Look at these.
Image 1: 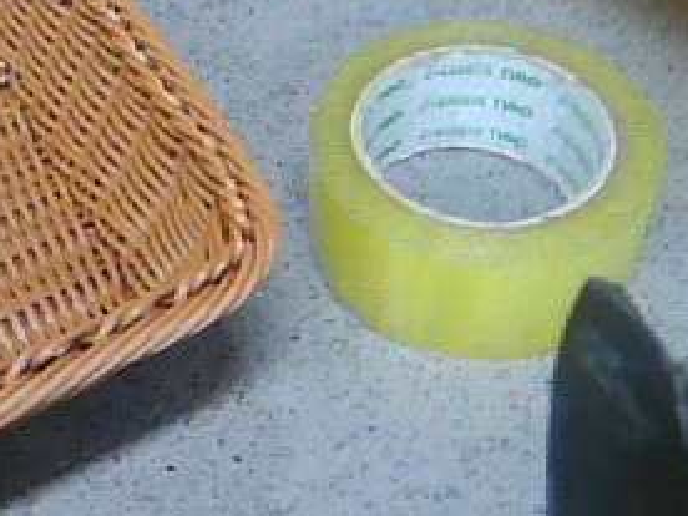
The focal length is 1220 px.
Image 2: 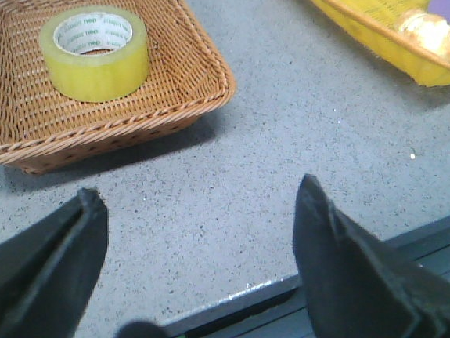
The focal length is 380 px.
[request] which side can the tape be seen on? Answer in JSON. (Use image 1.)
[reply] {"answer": "right"}
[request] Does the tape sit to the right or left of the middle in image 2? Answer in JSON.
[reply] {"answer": "left"}
